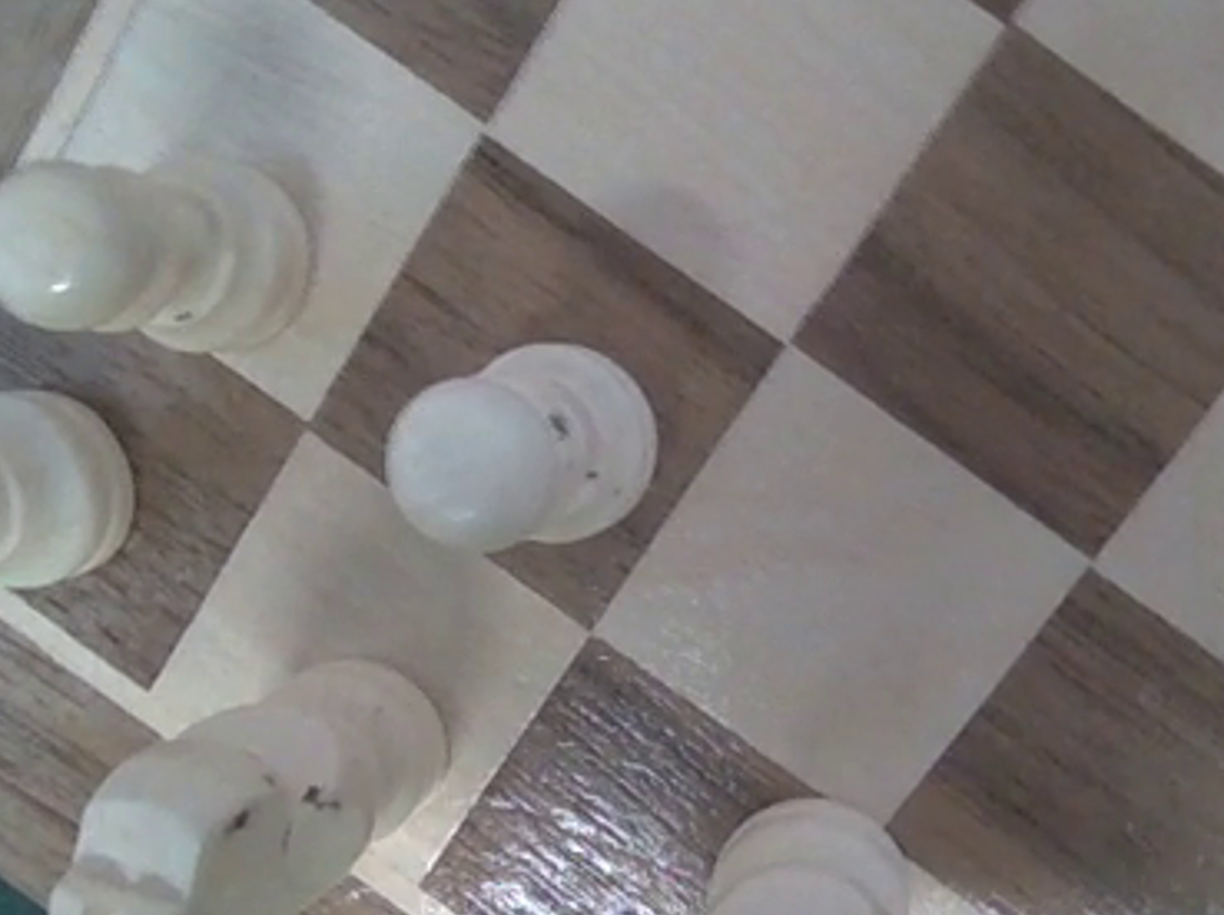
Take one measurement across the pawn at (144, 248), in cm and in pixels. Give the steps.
Actual span ≈ 1.1 cm
Edges: (144, 174), (144, 333)
Apparent span = 333 - 174 = 159 px
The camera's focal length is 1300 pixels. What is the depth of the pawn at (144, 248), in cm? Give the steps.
Distance from the camera = focal length · actual span / apparent span = 1300 · 1.1 / 159 = 9.0 cm
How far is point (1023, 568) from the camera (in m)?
0.107
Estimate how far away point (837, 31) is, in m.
0.101
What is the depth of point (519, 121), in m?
0.106
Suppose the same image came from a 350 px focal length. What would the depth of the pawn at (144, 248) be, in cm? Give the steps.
Distance from the camera = focal length · actual span / apparent span = 350 · 1.1 / 159 = 2.4 cm
